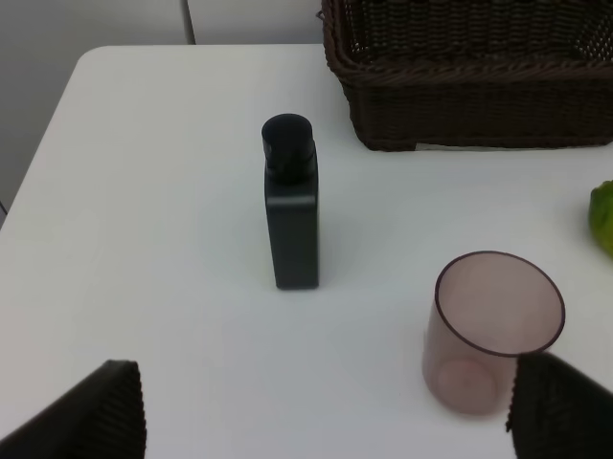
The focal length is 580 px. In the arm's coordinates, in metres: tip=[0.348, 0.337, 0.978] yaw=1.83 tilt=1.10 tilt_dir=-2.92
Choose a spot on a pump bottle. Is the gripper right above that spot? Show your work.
Pump bottle: at (289, 215)
Where the gripper would land: below the image
Error right in the image: about -0.007 m
Error up in the image: about 0.182 m
Image right, in the arm's axes = (cos(yaw), sin(yaw)) = (cos(1.83), sin(1.83)) = (-0.256, 0.967)
Image up, in the arm's axes = (-sin(yaw), cos(yaw)) = (-0.967, -0.256)
Move = error right * image right + error up * image up = -0.007 * (-0.256, 0.967) + 0.182 * (-0.967, -0.256) = (-0.174, -0.053) m
Target = tip + move = (0.348, 0.337) + (-0.174, -0.053) = (0.174, 0.284) m
Distance to move = sqrt((-0.174)^2 + (-0.053)^2) = 0.182 m
Lined up (within 0.02 m)? 0.182 >= 0.02, so no
